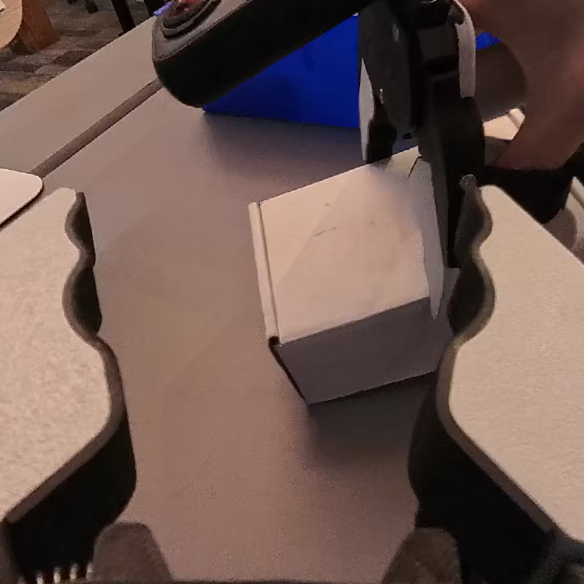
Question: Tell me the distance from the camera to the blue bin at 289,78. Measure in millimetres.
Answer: 466 mm

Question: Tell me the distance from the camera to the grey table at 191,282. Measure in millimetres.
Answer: 381 mm

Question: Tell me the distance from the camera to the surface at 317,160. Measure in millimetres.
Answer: 456 mm

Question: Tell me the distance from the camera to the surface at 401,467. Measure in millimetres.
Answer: 272 mm

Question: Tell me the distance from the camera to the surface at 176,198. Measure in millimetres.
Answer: 454 mm

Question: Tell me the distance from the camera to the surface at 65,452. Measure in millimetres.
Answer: 70 mm

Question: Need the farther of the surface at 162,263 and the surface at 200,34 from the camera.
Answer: The surface at 162,263

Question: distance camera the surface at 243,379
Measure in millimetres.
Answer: 320 mm

